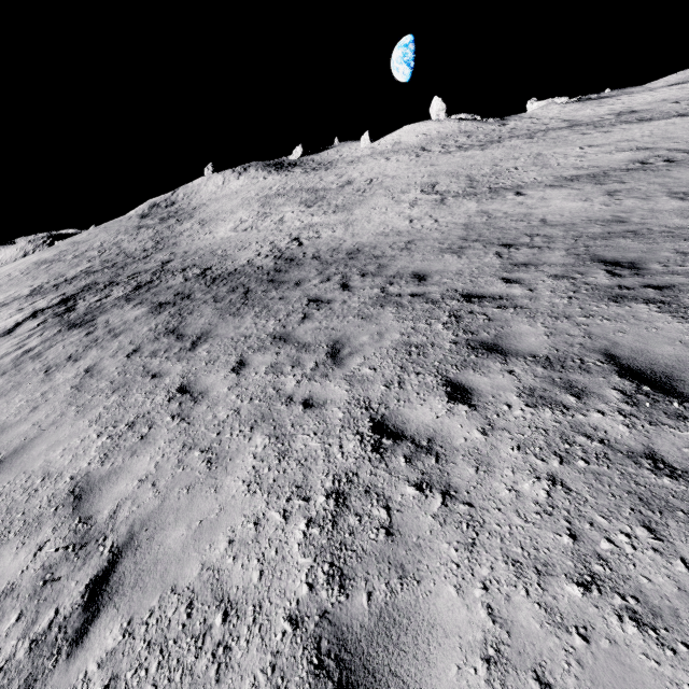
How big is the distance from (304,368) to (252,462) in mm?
2080

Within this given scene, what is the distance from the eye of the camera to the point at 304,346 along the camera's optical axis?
6.71 metres

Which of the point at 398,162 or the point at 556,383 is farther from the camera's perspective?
the point at 398,162

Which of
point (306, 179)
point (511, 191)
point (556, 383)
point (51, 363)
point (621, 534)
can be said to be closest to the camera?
point (621, 534)

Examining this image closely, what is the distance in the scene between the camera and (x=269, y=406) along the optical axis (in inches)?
201

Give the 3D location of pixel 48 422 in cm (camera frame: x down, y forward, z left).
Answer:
(148, 652, 559)

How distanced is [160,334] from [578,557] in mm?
10063

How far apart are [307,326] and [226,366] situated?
6.21 feet

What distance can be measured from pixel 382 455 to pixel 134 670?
254 centimetres

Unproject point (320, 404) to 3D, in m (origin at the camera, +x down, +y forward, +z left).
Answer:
(0.83, 4.81, 0.34)

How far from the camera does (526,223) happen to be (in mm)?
11695

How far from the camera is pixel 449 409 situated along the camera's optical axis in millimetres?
4039

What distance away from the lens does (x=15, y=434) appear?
21.2 feet

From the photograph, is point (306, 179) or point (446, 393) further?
point (306, 179)

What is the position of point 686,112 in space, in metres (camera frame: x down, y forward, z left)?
(-14.49, 21.52, -21.35)

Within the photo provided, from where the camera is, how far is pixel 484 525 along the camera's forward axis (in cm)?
273

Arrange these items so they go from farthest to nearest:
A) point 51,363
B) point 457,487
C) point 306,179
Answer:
point 306,179, point 51,363, point 457,487

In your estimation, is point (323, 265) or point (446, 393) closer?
point (446, 393)

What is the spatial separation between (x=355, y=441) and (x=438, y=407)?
3.53 feet

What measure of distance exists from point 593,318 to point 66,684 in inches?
272

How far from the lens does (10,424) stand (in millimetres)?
6902

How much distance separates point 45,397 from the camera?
7637mm

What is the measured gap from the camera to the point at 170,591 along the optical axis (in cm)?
293
